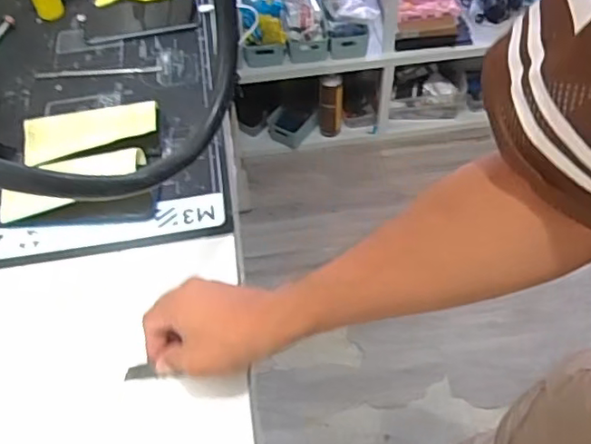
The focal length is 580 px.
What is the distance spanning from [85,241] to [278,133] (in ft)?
3.526

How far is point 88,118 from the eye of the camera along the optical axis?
0.666 meters

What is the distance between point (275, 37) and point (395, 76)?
1.365ft

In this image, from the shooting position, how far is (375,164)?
5.369ft

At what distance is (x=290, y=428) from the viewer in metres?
1.254

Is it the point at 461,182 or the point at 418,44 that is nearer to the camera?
the point at 461,182

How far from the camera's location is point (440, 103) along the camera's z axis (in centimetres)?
163.2

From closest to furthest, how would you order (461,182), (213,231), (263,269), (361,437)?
(461,182), (213,231), (361,437), (263,269)

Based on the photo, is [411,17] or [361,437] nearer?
[361,437]

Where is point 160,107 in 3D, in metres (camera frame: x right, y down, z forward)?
(-0.164, -0.139, 0.707)

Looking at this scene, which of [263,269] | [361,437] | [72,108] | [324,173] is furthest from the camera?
[324,173]

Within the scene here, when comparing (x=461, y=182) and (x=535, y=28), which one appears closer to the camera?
(x=535, y=28)

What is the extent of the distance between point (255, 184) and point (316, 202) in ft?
0.580

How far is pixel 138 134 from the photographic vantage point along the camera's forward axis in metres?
0.643

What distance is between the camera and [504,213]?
360 mm

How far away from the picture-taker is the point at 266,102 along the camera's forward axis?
1.551m

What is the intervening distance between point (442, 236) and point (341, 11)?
1.177m

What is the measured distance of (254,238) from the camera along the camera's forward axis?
4.927 ft

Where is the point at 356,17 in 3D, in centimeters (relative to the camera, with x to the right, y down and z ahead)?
(15.0, -50.1, 140.9)

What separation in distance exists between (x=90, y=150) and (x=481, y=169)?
0.439 meters

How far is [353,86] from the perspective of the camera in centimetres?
166.8

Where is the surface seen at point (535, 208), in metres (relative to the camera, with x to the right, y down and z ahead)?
(0.143, -0.008, 0.347)

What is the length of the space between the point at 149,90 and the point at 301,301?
1.333ft
